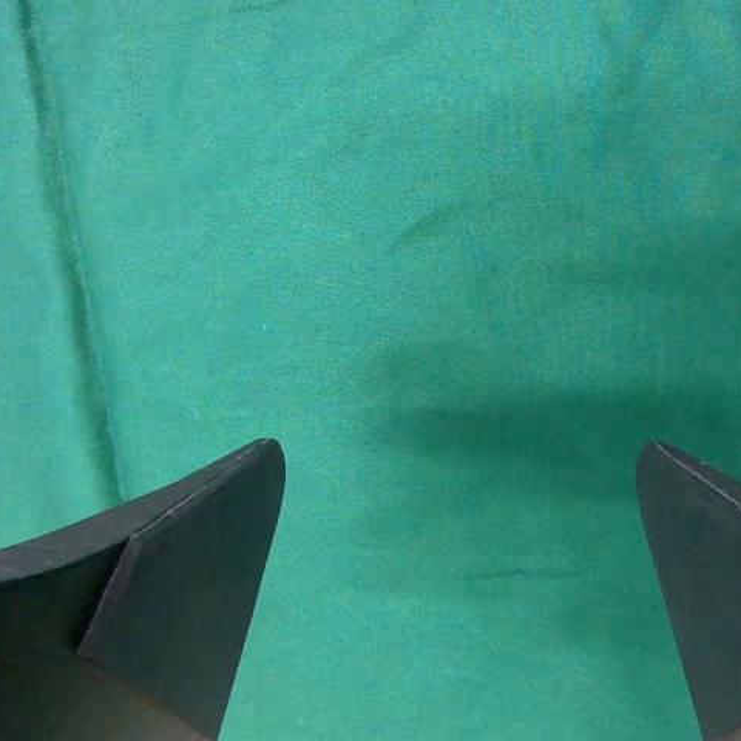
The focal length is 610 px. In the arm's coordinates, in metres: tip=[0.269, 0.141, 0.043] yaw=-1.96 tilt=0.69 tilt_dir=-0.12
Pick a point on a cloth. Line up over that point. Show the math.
Cloth: pixel (465, 250)
Going straight down, the gripper lands at: (478, 402)
Error right in the picture ≈ -0.004 m
Error up in the picture ≈ 0.046 m
Picture right, in the arm's axes = (cos(yaw), sin(yaw)) = (cos(-1.96), sin(-1.96)) = (-0.379, -0.925)
Picture up, in the arm's axes = (-sin(yaw), cos(yaw)) = (0.925, -0.379)
Move = error right × picture right + error up × picture up = -0.004 × (-0.379, -0.925) + 0.046 × (0.925, -0.379) = (0.044, -0.014) m
Goal = tip + move = (0.269, 0.141) + (0.044, -0.014) = (0.313, 0.127) m
Length of the move = √(0.044² + (-0.014)²) = 0.046 m
Lined up before the move (within 0.02 m)? 0.046 ≥ 0.02, so no
